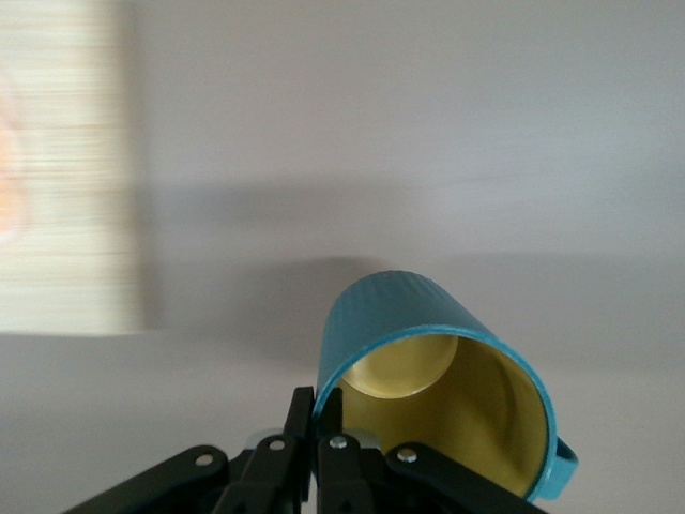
When you look at this picture and think about how far things are from the camera, which would you say is nearer, point column 106, row 48 or point column 469, row 377? point column 469, row 377
Which of point column 24, row 482 or point column 226, row 213 is the shorter distance from the camera? point column 226, row 213
Does point column 143, row 133 fall at a range of less than 0.2 meters from the camera? no
Give me the depth of point column 319, row 315. Answer in meters. Round it. Digits only. 0.31
